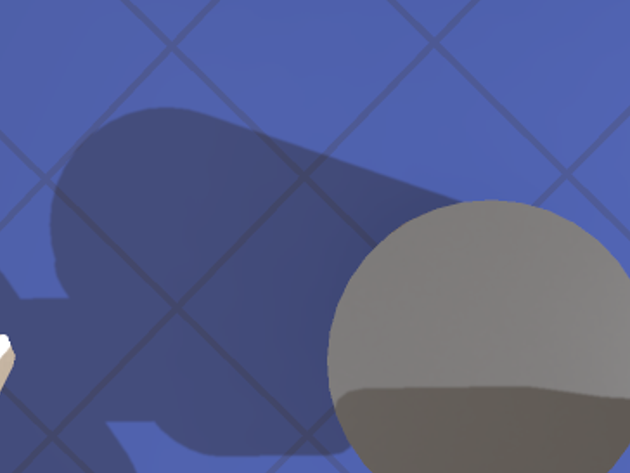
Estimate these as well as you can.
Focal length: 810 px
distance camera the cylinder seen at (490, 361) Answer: 9.3 cm
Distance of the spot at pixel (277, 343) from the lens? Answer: 14.2 cm
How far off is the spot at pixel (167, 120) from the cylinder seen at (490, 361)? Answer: 7.6 cm
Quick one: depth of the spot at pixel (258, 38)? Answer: 14.1 cm
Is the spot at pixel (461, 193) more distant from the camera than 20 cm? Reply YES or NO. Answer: NO
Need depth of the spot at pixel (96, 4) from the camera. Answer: 14.4 cm
